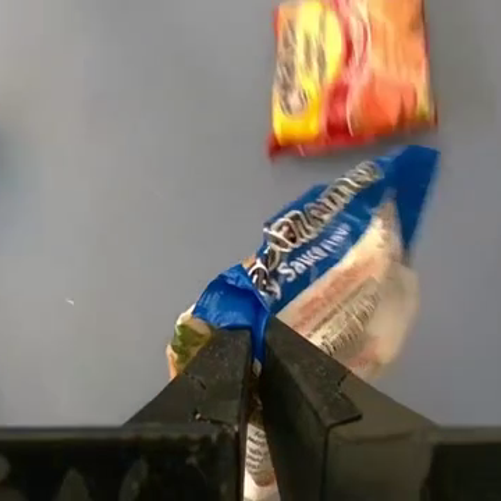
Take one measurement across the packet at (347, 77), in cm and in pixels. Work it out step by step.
Real size: about 10.3 cm
Endpoints: (274, 77), (427, 77)
Size in the image = 427 - 274 = 153 px
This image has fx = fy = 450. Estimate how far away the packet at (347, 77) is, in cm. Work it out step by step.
Depth = focal length * real size / size in the image = 450 * 10.3 / 153 = 30.3 cm
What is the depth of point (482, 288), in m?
0.27
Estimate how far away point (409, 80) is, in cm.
28.7
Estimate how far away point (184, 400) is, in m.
0.07
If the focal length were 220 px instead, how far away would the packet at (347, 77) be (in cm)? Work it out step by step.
Depth = focal length * real size / size in the image = 220 * 10.3 / 153 = 14.8 cm
